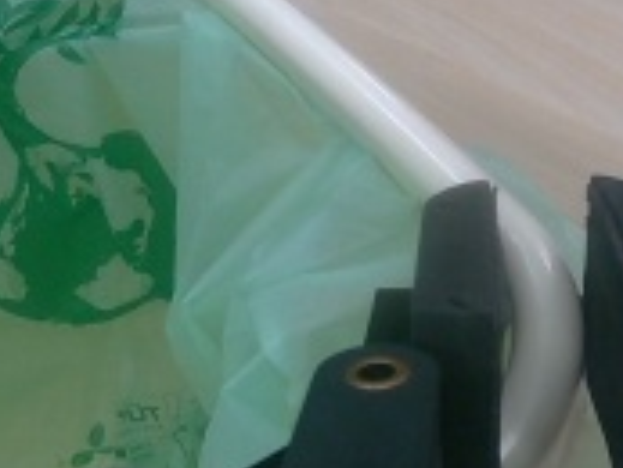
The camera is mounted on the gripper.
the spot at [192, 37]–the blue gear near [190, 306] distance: Not in this picture
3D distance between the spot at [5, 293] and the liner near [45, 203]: 2.8 centimeters
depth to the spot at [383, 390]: 6.5 centimeters
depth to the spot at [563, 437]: 8.1 centimeters
